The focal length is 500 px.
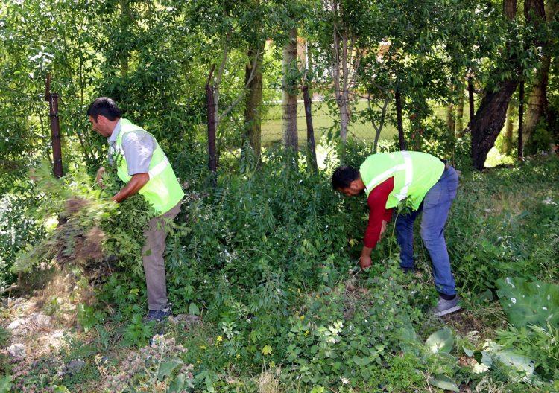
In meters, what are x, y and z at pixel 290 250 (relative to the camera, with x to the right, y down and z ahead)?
(0.10, 0.50, 4.62)

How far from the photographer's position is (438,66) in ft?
23.1

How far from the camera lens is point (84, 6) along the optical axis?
539 cm

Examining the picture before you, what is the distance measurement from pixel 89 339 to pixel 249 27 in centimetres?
394

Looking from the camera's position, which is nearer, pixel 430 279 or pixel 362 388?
pixel 362 388

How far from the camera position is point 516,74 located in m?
8.09

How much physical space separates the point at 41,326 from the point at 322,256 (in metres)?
2.56

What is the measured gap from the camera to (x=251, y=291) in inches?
165

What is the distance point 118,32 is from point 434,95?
4440 millimetres

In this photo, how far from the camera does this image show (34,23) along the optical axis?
4.99 meters

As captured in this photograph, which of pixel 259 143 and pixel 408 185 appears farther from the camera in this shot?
pixel 259 143

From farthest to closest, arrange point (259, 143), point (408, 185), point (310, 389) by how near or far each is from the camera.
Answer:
point (259, 143)
point (408, 185)
point (310, 389)

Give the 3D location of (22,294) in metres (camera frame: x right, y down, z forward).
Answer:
(-2.43, 0.93, 4.74)

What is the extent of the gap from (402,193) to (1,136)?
4002 millimetres

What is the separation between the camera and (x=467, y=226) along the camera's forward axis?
519 cm

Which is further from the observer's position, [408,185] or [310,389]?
[408,185]

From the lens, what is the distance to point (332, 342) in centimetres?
352

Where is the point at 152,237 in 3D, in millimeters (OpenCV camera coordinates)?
(-1072, 343, 4227)

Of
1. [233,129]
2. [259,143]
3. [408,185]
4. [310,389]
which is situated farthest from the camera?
[259,143]

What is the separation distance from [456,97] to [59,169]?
5.42 metres

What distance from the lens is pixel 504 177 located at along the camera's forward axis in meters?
8.62

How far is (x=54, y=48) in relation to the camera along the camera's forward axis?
4.86m

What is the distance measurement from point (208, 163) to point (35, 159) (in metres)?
1.79
